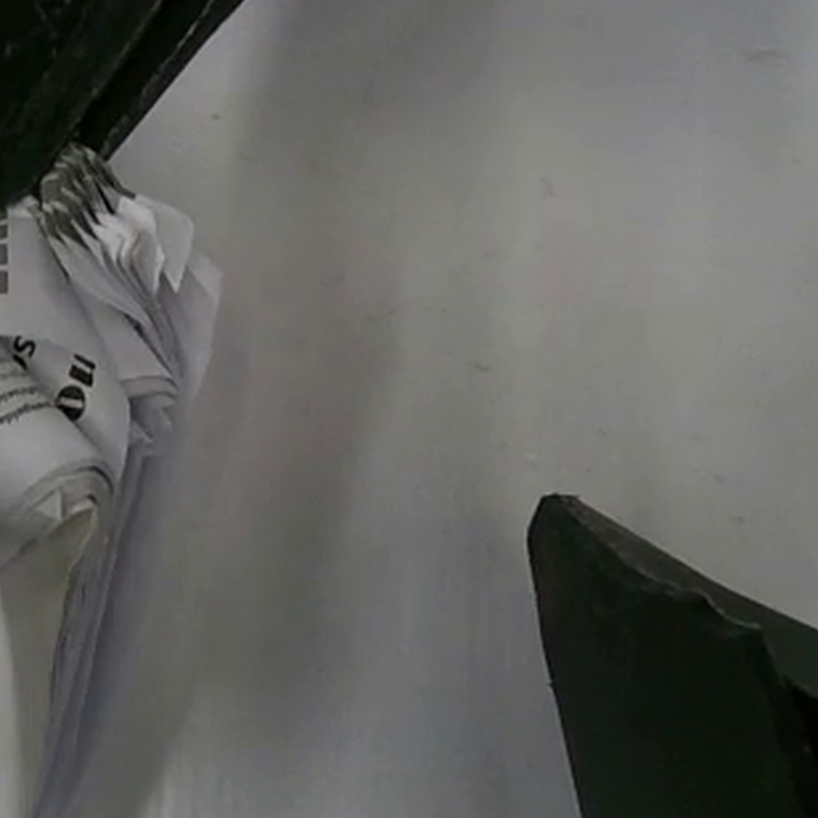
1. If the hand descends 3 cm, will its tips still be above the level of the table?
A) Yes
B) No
A
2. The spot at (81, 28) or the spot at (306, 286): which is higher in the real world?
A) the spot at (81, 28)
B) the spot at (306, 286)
A
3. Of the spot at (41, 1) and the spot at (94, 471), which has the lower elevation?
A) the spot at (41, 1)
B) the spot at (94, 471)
B
